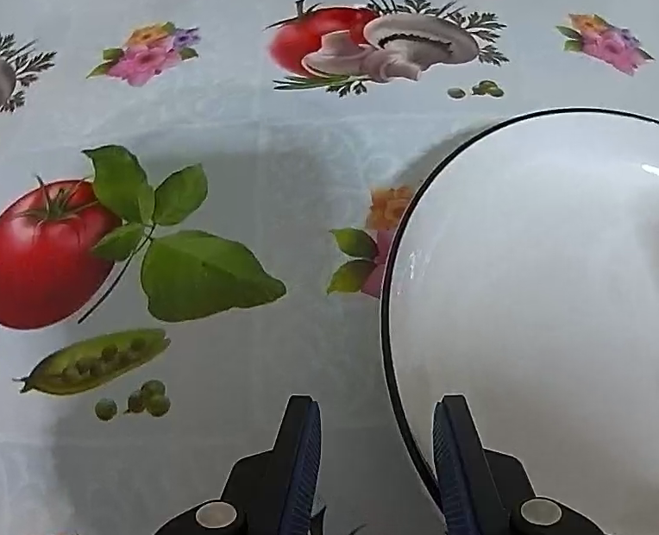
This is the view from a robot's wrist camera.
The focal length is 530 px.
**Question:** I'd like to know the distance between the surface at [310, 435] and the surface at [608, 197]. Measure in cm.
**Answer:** about 13.4 centimeters

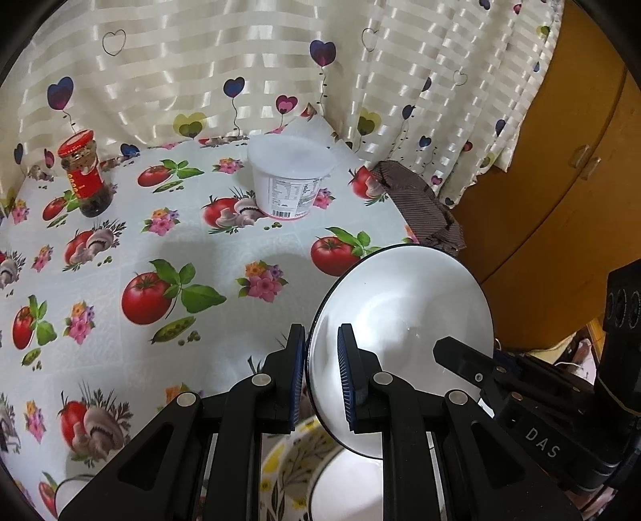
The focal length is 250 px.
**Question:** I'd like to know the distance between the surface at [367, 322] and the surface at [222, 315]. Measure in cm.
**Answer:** about 16.3 centimeters

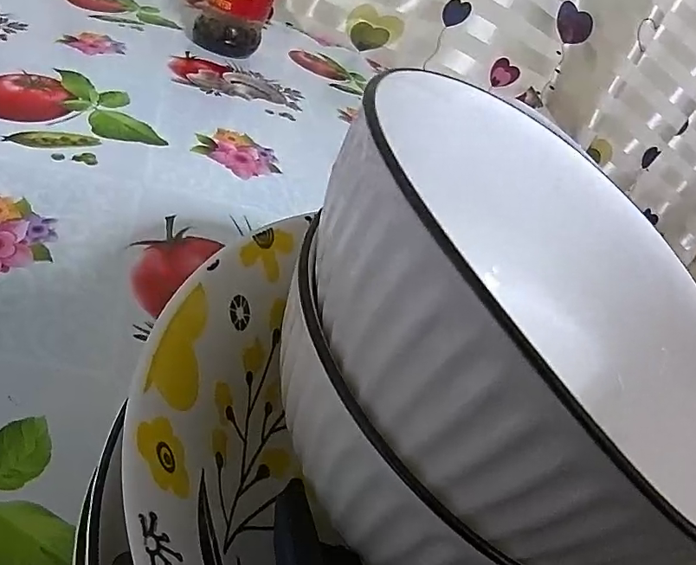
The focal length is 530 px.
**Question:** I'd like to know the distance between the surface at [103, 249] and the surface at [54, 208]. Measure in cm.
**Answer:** about 3.5 centimeters

